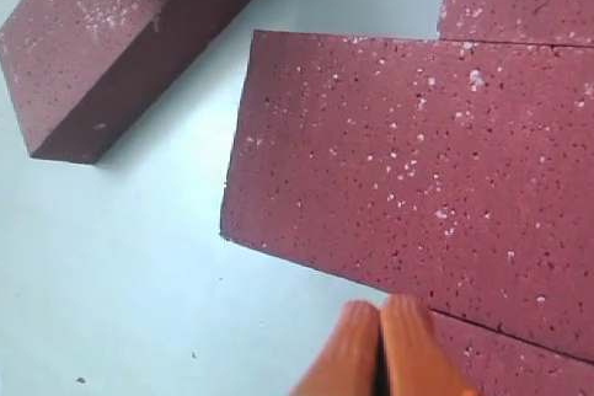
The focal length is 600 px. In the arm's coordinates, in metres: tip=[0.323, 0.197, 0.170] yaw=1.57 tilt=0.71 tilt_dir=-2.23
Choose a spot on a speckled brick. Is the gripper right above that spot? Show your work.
Speckled brick: pixel (530, 190)
Where the gripper would land: (574, 285)
Gap right in the picture ≈ -0.018 m
Gap up in the picture ≈ 0.037 m
Picture right, in the arm's axes = (cos(yaw), sin(yaw)) = (cos(1.57), sin(1.57)) = (0.001, 1.000)
Picture up, in the arm's axes = (-sin(yaw), cos(yaw)) = (-1.000, 0.001)
Move = gap right × picture right + gap up × picture up = -0.018 × (0.001, 1.000) + 0.037 × (-1.000, 0.001) = (-0.037, -0.018) m
New position = tip + move = (0.323, 0.197) + (-0.037, -0.018) = (0.286, 0.179) m
Distance to move = √((-0.037)² + (-0.018)²) = 0.041 m
Lined up (within 0.02 m)? 0.041 ≥ 0.02, so no
